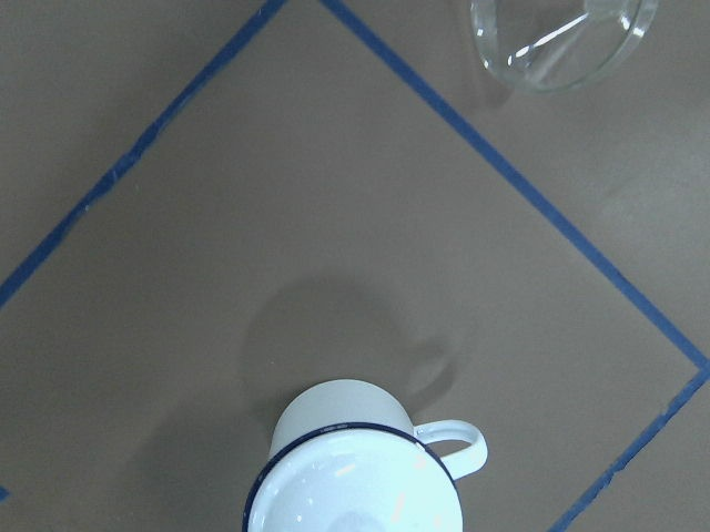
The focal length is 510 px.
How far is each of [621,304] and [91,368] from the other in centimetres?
36.6

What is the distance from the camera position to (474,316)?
35.6 cm

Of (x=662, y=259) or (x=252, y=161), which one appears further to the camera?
(x=662, y=259)

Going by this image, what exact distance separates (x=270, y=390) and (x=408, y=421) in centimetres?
9.6

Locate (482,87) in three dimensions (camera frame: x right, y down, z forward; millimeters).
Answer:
(85, -121, 344)

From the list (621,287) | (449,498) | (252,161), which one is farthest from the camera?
(621,287)

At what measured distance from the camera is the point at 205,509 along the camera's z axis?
354mm

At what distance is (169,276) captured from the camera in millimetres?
340

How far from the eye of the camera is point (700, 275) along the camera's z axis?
36.5 centimetres

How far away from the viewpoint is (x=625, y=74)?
350 millimetres

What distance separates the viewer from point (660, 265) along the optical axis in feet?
1.189

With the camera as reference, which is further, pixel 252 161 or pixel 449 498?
pixel 252 161

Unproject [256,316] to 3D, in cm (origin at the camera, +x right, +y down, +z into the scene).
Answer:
(-6.6, 3.2, 34.6)

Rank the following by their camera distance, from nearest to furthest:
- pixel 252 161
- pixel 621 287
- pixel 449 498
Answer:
pixel 449 498 → pixel 252 161 → pixel 621 287

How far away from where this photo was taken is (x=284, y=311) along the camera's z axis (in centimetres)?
34.7

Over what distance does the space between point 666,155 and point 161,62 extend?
1.132ft

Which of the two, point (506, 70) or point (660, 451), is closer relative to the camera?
point (506, 70)

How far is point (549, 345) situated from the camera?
36.2cm

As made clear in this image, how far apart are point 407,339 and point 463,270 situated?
61mm

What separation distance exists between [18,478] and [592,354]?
40.3 cm

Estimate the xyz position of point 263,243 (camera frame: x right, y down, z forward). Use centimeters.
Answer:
(-6.1, -1.7, 34.3)

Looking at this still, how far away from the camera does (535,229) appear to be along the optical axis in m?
0.354

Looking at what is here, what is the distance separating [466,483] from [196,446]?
7.49 inches
